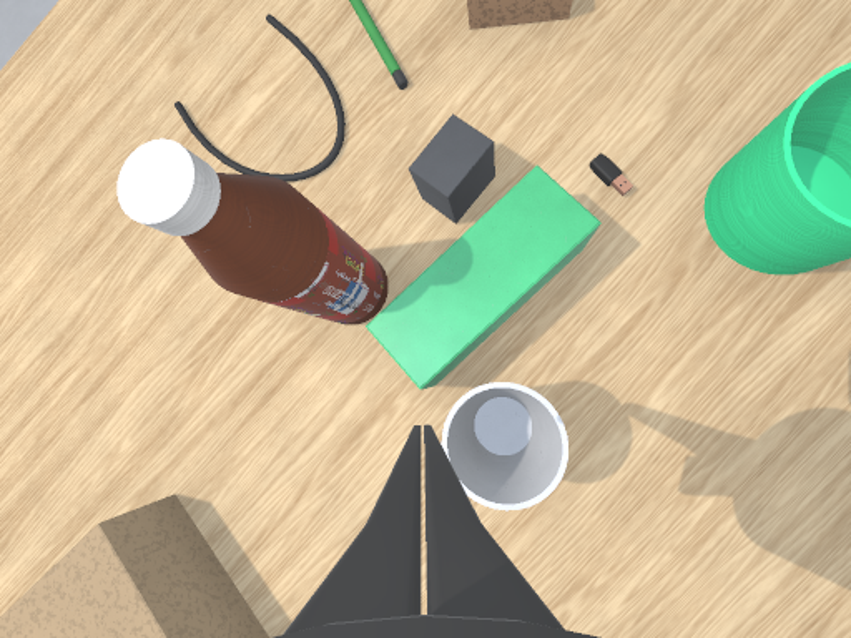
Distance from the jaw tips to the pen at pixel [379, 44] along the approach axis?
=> approximately 243 mm
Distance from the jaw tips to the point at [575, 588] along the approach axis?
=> approximately 97 mm
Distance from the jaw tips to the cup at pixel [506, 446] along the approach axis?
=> approximately 130 mm
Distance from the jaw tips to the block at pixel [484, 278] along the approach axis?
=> approximately 115 mm
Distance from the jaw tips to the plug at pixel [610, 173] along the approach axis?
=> approximately 171 mm
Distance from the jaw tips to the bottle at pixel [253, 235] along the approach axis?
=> approximately 41 mm
